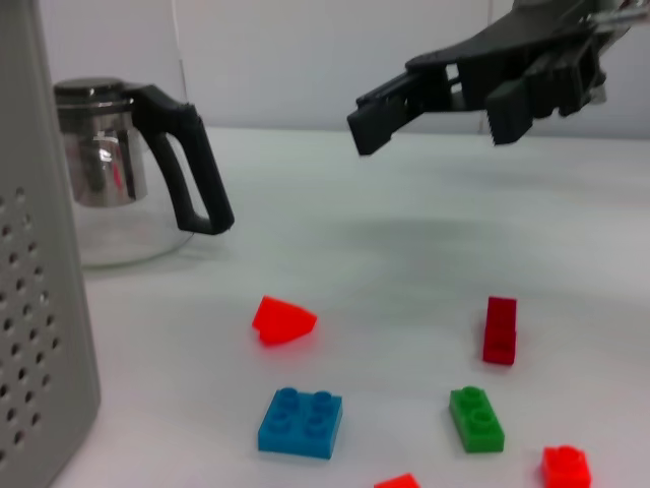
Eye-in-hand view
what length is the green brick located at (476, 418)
3.1 cm
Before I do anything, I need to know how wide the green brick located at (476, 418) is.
1.9 cm
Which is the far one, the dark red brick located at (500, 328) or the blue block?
the dark red brick
